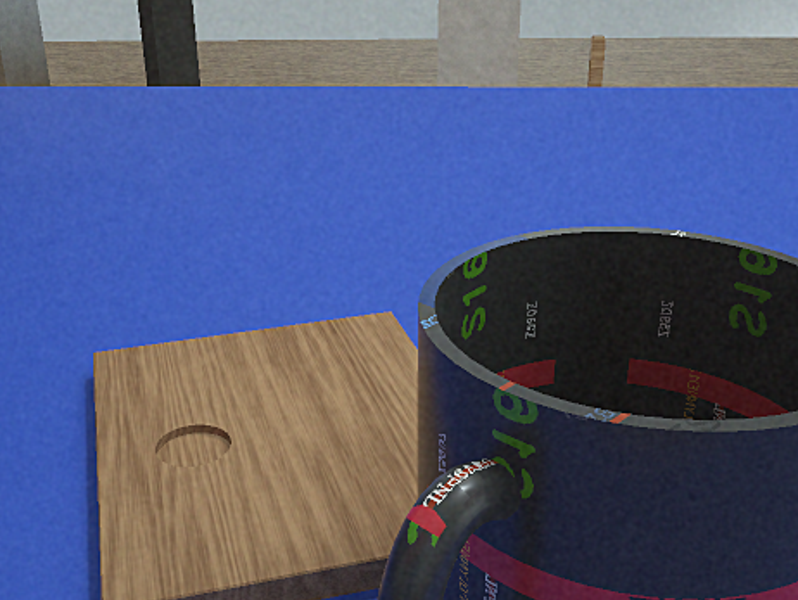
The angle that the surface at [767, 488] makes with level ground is 90 degrees.
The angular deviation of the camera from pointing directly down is 65 degrees.
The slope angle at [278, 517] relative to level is 0 degrees.
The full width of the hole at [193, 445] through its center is 2 cm.
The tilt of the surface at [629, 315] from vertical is 0 degrees.
